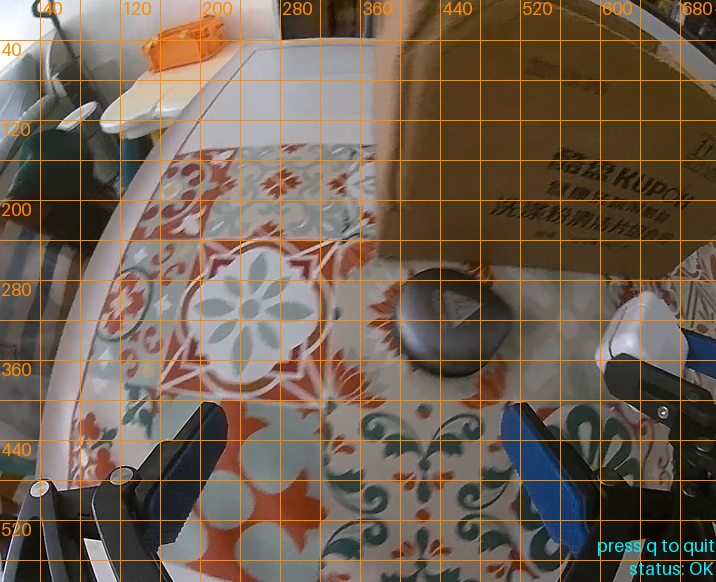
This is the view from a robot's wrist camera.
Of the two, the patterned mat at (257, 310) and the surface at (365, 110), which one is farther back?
The surface at (365, 110)
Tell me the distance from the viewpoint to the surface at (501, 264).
Roughly 18.8 cm
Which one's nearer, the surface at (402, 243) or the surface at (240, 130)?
The surface at (402, 243)
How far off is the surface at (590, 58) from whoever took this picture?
Roughly 7.2 cm
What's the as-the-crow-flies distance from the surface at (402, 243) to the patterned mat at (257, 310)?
Roughly 8.4 cm
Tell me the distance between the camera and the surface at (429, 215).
Roughly 15.3 cm
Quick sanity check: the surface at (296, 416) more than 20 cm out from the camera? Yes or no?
No
